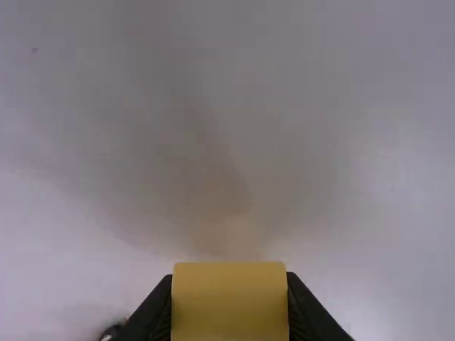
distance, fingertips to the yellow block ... 32mm.
